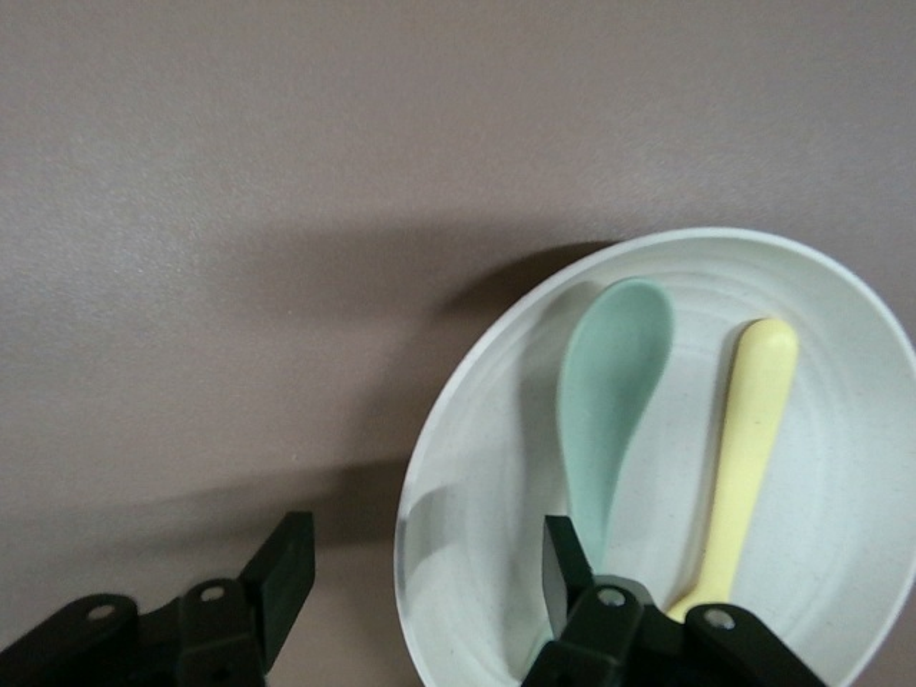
Determine the distance from the plate near [473, 488] to the spoon near [608, 394]. (in inches) Answer: 2.2
